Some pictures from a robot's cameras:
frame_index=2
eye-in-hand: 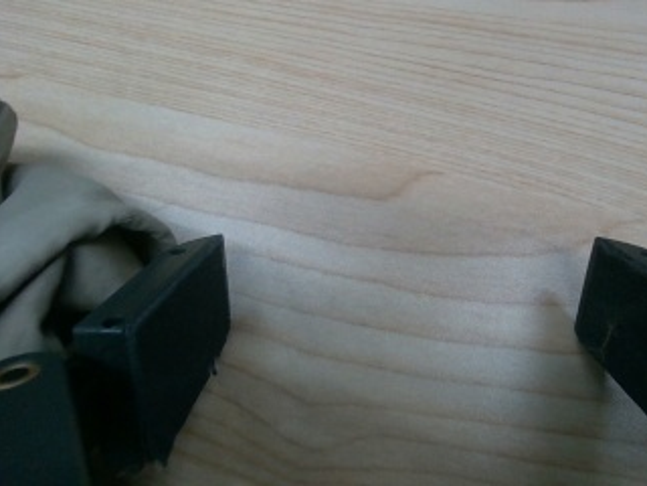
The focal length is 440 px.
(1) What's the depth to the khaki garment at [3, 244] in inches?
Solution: Approx. 3.3 in.
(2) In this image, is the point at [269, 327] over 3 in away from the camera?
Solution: Yes.
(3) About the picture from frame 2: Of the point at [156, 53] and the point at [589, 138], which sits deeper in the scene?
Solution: The point at [156, 53].
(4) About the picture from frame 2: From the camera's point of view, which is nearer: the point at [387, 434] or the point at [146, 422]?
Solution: The point at [146, 422].
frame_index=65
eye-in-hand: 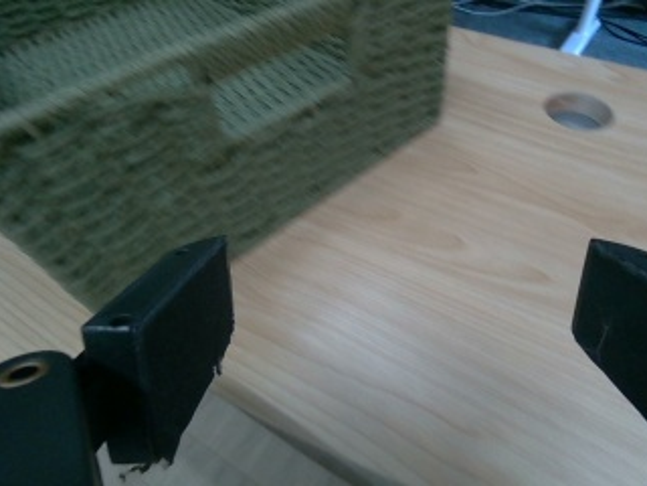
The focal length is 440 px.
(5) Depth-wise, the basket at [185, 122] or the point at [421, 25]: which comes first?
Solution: The basket at [185, 122].
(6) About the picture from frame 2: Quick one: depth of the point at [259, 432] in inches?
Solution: Approx. 3.6 in.
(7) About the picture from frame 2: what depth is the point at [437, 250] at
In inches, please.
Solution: Approx. 4.2 in.
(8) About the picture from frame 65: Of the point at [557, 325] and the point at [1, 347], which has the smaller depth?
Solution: The point at [557, 325].
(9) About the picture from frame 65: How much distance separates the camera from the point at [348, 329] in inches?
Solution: Approx. 8.7 in.
